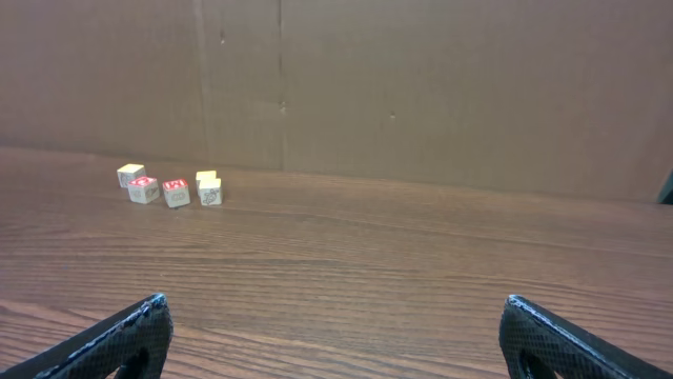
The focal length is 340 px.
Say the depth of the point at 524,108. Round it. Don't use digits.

Fifty-four centimetres.

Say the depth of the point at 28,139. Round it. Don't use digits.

Seventy-one centimetres.

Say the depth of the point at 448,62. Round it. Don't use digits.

Fifty-three centimetres.

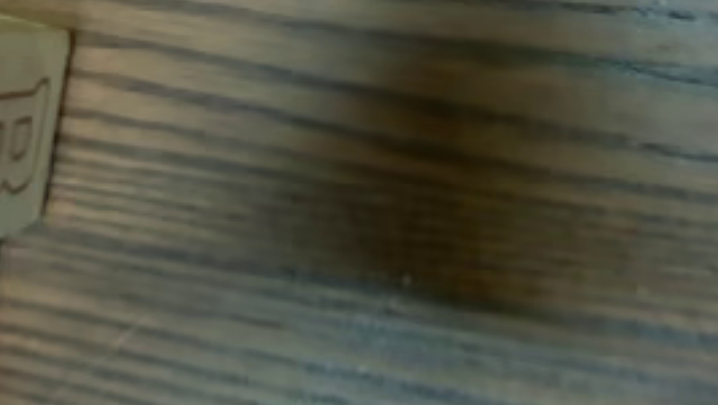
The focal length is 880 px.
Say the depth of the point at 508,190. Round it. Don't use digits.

Twelve centimetres.

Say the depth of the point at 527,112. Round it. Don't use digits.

Twelve centimetres.

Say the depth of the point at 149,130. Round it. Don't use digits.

Thirteen centimetres.

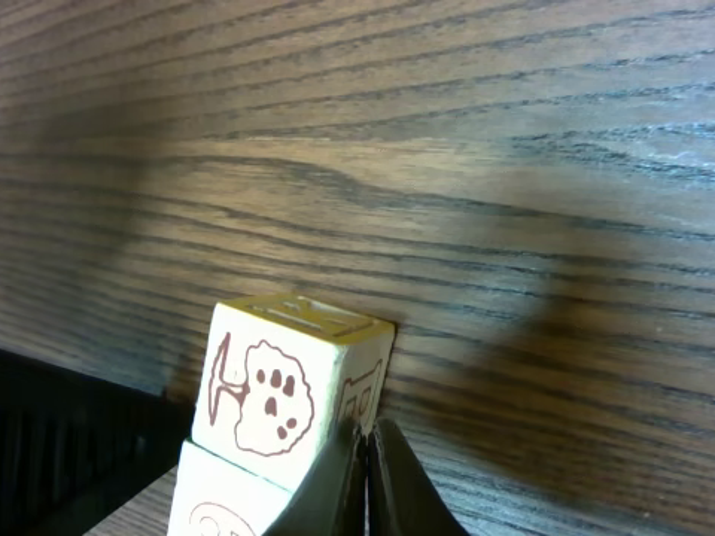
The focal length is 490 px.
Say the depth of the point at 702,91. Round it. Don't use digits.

Nine centimetres.

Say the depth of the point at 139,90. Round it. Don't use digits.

Fourteen centimetres.

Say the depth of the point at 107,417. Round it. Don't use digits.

Eleven centimetres.

